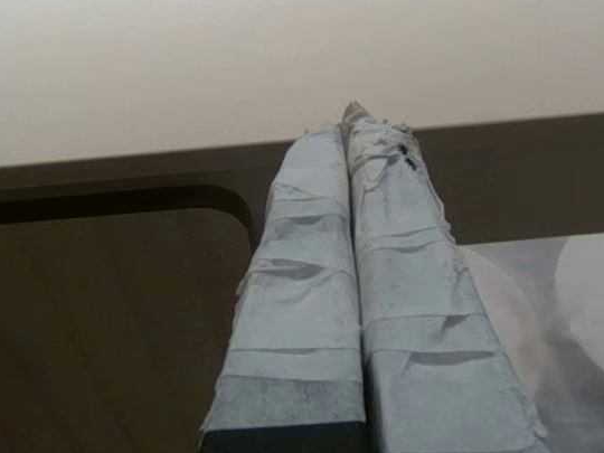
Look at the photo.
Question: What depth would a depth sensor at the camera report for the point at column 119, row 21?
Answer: 15.5in.

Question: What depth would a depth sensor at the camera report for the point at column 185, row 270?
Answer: 14.6in.

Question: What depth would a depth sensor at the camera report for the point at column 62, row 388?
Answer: 18.1in.

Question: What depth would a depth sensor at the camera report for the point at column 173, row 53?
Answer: 14.5in.

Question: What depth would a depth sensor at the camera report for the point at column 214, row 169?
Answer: 12.6in.

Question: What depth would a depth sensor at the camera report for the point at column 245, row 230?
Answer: 13.7in.

